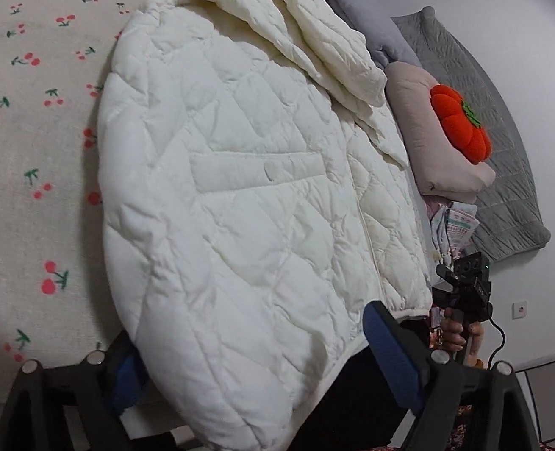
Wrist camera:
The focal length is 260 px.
Q1. What's the distance from my viewpoint to pixel (425, 56) in centimetres?
A1. 124.5 cm

Q2. How far is pixel (122, 109) from where the picture was taken in centimetres?
A2. 8.4 cm

Q3. Can you see whether pixel (307, 330) or pixel (72, 107) is farther from the camera?
A3. pixel (307, 330)

Q4. Camera-wise, pixel (298, 175) or pixel (219, 346), which is closer?
A4. pixel (219, 346)

